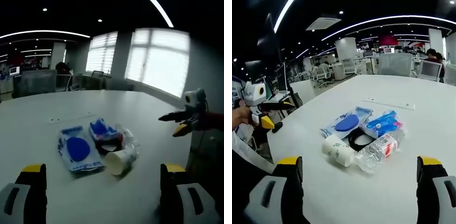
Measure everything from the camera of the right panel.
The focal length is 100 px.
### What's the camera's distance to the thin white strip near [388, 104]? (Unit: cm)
About 48 cm.

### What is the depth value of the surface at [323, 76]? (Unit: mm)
About 4137 mm.

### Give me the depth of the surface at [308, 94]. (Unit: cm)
About 229 cm.

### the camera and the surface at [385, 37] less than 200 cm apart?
No.

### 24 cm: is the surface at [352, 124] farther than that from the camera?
Yes.

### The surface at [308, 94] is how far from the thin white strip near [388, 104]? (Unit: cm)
About 215 cm.

